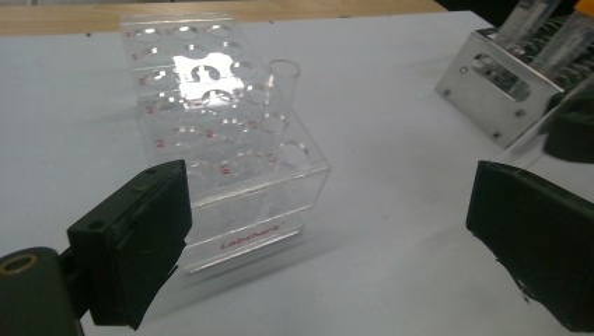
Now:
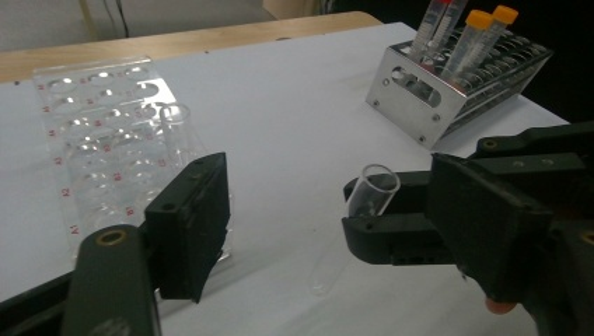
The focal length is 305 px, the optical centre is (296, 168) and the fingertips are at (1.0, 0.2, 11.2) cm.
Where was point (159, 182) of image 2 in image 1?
[249, 144]
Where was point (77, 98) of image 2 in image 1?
[163, 49]
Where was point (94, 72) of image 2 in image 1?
[178, 24]
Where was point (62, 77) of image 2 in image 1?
[148, 27]
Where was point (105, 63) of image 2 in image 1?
[189, 16]
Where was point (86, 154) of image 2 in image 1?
[175, 107]
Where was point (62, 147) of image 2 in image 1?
[153, 97]
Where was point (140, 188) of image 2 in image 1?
[232, 148]
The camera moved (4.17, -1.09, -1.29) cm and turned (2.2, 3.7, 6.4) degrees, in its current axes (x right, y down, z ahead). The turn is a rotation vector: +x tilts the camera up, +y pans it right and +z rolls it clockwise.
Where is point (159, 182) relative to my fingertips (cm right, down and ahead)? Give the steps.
Match in image 1: (249, 144)
Lens distortion: small
Corrected for the turn = (249, 144) rotated by (-2.2, -3.7, -6.4) degrees = (227, 162)
Parallax in x = 227 − 159 = 68 px
Pixels from centre = 227 − 296 = -69 px
Depth = (focal length × move right − pixels from centre × move ahead) ÷ parallax = (305 × 4.17 − (-69) × (-1.29)) ÷ 68 = (1271.85 − 89.01) ÷ 68 = 1182.84 ÷ 68 = 17.4 cm
Right of the camera = (x − centre x) × depth ÷ focal length = (159 − 296) × 17.4 ÷ 305 = -7.8 cm
Down from the camera = (y − centre y) × depth ÷ focal length = (182 − 168) × 17.4 ÷ 305 = 0.8 cm
Offset = (right, down, depth) − fingertips = (-7.8, 0.8, 17.4) − (1.0, 0.2, 11.2) = (-8.8, 0.6, 6.2) cm
Between the fingers? no
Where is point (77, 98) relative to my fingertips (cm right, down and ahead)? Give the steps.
Match in image 1: (163, 49)
Lens distortion: small
Corrected for the turn = (163, 49) rotated by (-2.2, -3.7, -6.4) degrees = (129, 76)
Parallax in x = 129 − 77 = 52 px
Pixels from centre = 129 − 296 = -167 px
Depth = (focal length × move right − pixels from centre × move ahead) ÷ parallax = (305 × 4.17 − (-167) × (-1.29)) ÷ 52 = (1271.85 − 215.43) ÷ 52 = 1056.42 ÷ 52 = 20.3 cm
Right of the camera ≈ -14.7 cm
Down from the camera ≈ -4.7 cm
Offset = (right, down, depth) − fingertips = (-14.7, -4.7, 20.3) − (1.0, 0.2, 11.2) = (-15.7, -4.9, 9.1) cm
Between the fingers? no
